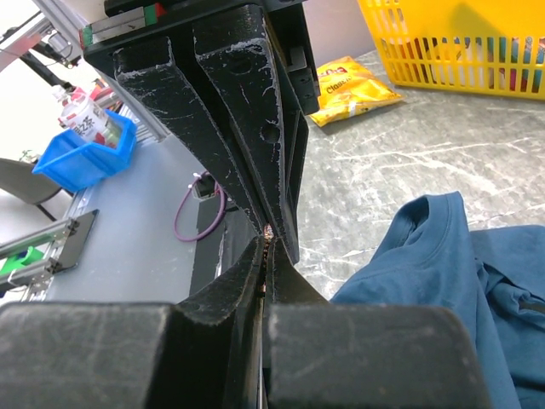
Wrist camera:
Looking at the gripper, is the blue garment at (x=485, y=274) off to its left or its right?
Looks like right.
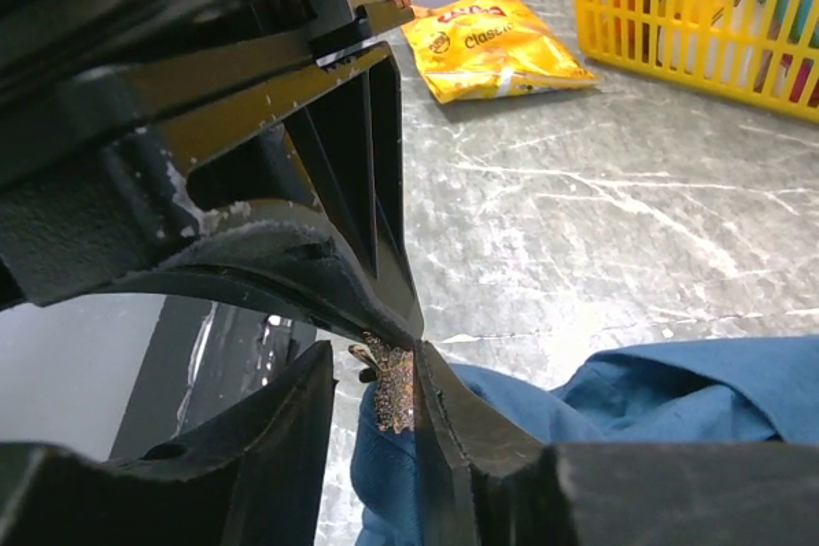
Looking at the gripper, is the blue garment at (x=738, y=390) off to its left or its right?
Looks like right.
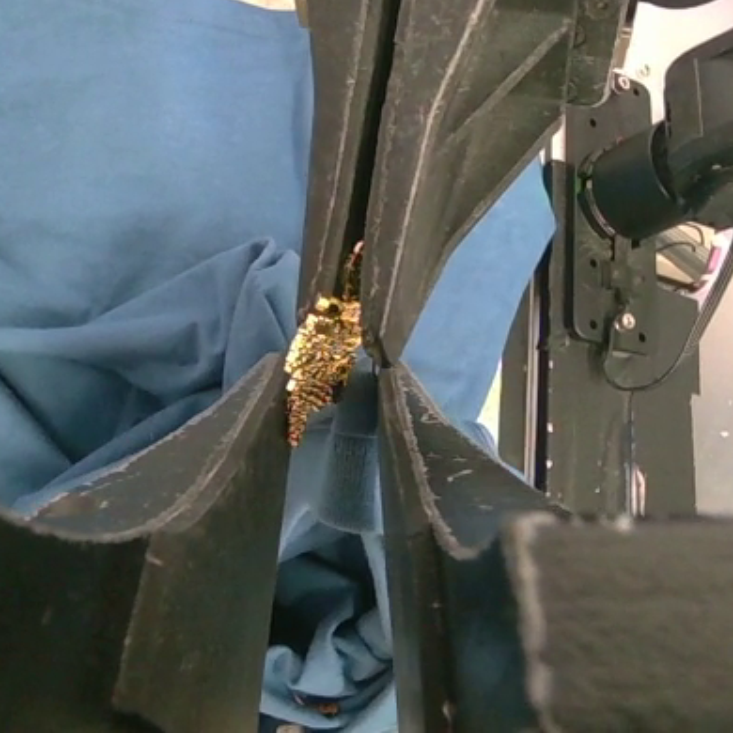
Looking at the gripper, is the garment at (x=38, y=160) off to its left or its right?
Looks like left.
